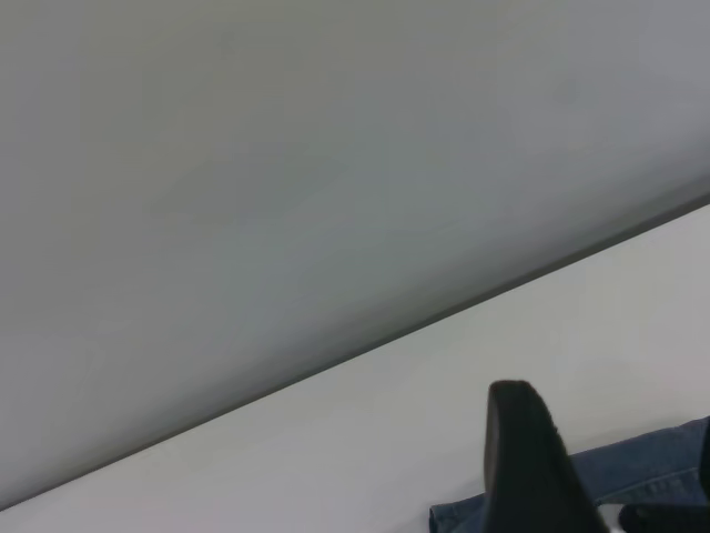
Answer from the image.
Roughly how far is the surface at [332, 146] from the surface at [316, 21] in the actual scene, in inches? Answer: About 3.6 in, straight-line.
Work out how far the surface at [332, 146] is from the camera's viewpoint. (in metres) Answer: Looks like 0.451 m.
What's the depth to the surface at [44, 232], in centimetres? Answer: Approximately 43.2 cm.
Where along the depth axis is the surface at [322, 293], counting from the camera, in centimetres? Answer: 57.8 cm from the camera.
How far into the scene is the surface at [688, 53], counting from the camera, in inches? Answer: Approximately 19.7 in.
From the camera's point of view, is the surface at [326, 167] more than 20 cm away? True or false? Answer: True
